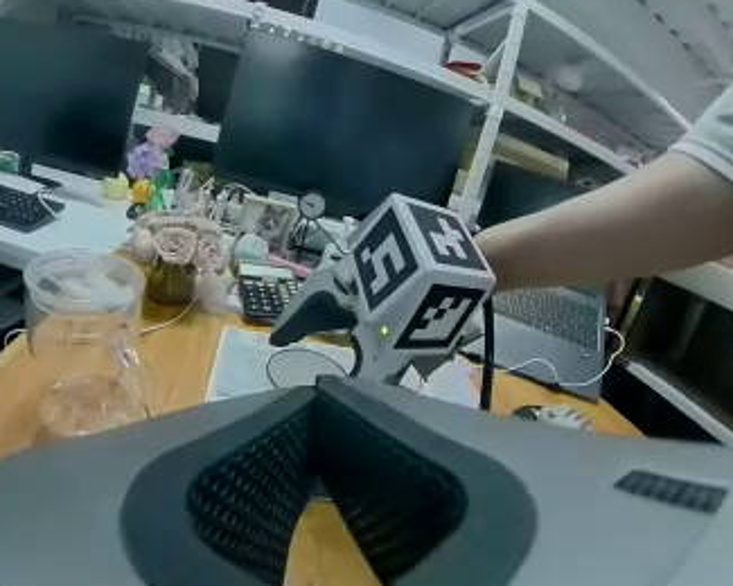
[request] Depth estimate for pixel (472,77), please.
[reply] 104.7cm.
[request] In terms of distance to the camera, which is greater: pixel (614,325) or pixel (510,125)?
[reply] Pixel (510,125).
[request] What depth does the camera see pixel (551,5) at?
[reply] 153.9cm.
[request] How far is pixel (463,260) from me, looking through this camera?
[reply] 20.9cm.
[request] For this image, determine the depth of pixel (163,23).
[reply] 95.8cm.
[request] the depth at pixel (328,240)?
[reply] 76.6cm.
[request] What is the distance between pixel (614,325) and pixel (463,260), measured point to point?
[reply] 92.2cm.
